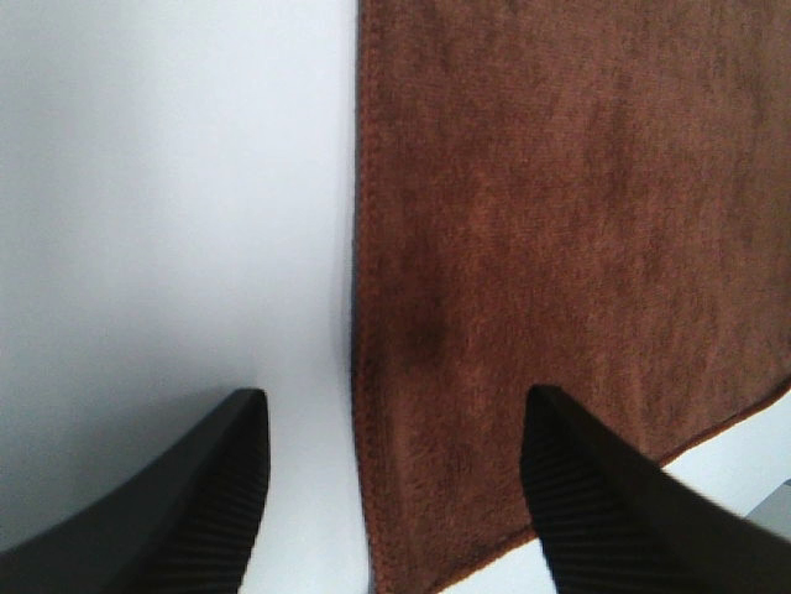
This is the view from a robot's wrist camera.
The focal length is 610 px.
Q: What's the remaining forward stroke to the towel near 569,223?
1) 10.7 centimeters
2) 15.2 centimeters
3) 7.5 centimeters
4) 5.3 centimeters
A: 3) 7.5 centimeters
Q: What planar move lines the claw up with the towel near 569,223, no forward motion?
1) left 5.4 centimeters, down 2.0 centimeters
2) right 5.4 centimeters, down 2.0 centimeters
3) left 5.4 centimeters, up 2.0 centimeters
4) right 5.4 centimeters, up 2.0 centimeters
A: 4) right 5.4 centimeters, up 2.0 centimeters
